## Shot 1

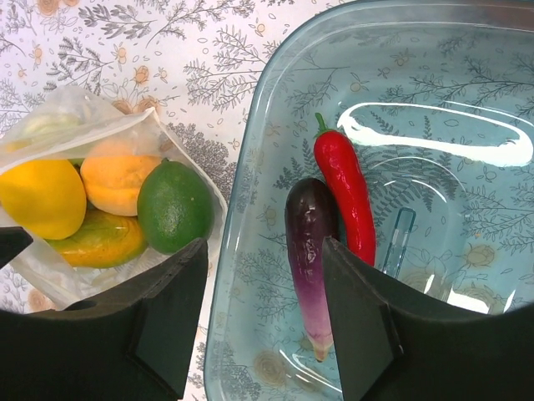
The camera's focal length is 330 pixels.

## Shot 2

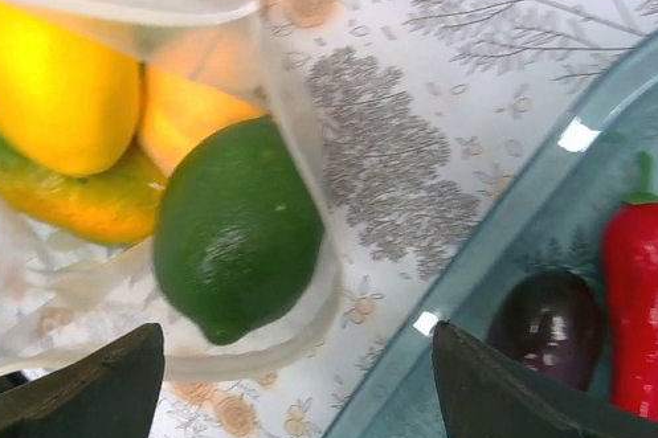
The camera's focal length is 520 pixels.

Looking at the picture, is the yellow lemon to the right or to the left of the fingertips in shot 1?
Left

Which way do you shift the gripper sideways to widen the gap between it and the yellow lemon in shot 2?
Right

